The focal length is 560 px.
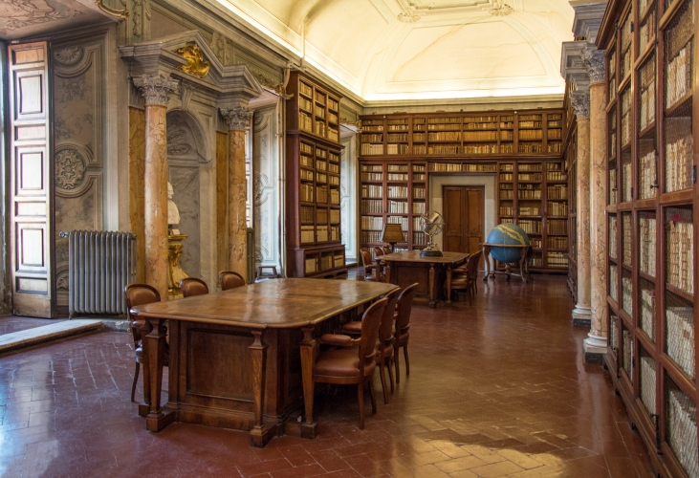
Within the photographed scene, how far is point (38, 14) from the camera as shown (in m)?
6.12

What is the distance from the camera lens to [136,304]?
389cm

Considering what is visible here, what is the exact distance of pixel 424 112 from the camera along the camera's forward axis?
14.6 meters

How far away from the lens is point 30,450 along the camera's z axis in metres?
3.10

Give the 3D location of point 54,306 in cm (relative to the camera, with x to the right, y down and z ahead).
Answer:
(-348, 80, 661)

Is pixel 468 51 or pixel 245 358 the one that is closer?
pixel 245 358

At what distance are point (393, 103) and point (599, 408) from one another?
39.3 ft

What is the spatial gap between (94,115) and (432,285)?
5141 mm

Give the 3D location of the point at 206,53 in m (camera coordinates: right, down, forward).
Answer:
(-1.94, -2.52, 7.56)

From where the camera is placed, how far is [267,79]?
9.81 meters

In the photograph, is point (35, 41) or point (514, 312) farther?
point (514, 312)

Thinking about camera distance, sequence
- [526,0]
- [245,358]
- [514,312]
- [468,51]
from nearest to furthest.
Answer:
[245,358] < [514,312] < [526,0] < [468,51]

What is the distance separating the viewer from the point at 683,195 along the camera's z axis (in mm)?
2283

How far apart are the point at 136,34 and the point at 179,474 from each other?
220 inches

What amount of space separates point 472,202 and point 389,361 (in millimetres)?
10791

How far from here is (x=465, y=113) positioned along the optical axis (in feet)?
46.9

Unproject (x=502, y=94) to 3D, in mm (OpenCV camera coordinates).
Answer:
(3887, -3680, 14203)

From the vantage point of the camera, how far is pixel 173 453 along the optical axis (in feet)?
10.1

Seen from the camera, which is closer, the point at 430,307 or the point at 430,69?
the point at 430,307

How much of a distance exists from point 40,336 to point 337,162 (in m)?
8.26

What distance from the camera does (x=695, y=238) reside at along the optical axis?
6.81ft

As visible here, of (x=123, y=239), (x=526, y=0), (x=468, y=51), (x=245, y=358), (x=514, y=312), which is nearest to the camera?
(x=245, y=358)

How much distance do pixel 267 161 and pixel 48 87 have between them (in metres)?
4.70
